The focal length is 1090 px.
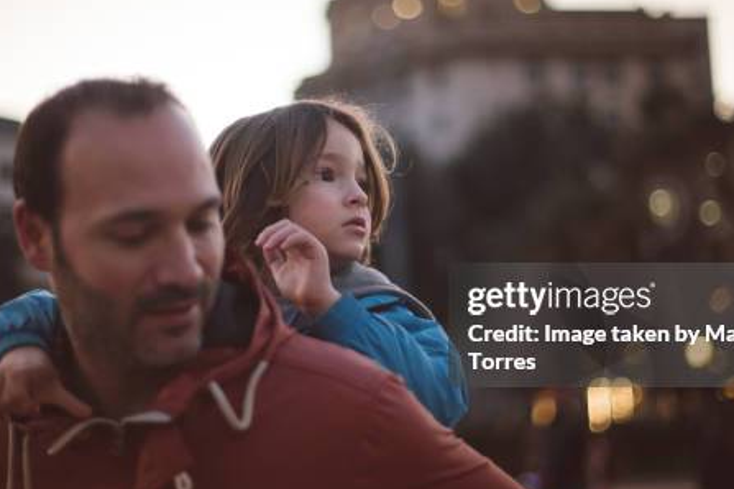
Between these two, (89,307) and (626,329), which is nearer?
(89,307)

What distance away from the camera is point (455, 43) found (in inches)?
2357

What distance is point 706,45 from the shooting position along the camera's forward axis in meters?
54.3

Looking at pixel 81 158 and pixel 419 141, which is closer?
pixel 81 158

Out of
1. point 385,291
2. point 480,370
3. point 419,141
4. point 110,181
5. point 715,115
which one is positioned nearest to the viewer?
point 110,181

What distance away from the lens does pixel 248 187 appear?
8.20ft

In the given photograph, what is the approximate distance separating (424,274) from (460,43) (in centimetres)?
2128

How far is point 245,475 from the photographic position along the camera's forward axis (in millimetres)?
1472

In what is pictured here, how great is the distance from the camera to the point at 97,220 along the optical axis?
1451 mm

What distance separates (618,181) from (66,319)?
105ft

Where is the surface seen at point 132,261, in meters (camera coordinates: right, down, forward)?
(-0.32, 0.02, 1.47)

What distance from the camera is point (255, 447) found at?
1475mm

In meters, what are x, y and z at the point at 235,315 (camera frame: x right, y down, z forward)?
(-0.19, 0.10, 1.60)

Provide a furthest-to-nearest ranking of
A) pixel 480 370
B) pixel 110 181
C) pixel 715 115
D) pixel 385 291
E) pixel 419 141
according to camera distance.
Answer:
pixel 419 141, pixel 715 115, pixel 480 370, pixel 385 291, pixel 110 181

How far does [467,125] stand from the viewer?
58169 millimetres

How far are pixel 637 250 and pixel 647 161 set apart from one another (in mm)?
2995

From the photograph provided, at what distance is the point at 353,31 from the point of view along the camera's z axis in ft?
237

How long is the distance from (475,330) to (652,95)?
89.9 ft

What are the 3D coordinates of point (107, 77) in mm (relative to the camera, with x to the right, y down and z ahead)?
(-364, -234, 1520)

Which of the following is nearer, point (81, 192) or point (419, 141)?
point (81, 192)

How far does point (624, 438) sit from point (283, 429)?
89.3ft

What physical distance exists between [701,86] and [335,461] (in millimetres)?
41183

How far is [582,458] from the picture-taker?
9.49 meters
